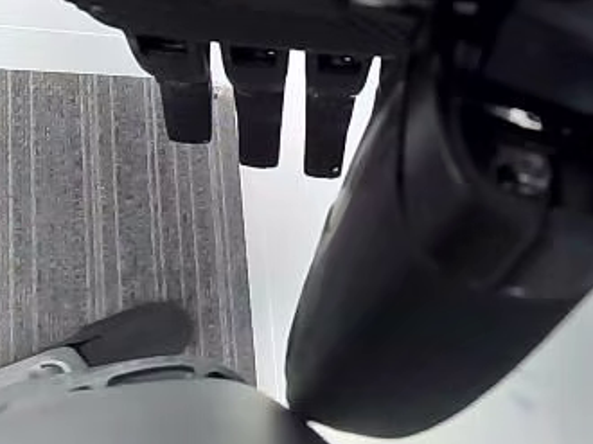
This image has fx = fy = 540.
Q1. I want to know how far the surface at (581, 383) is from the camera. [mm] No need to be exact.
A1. 171 mm

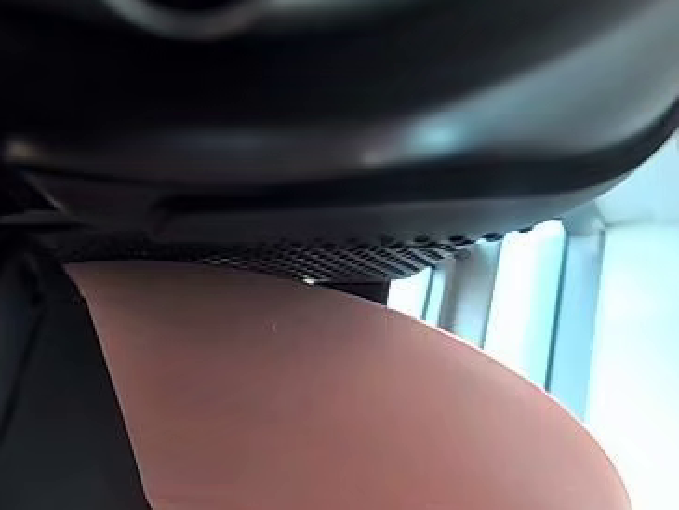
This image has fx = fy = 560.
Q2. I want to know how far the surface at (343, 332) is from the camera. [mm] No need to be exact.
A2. 83 mm

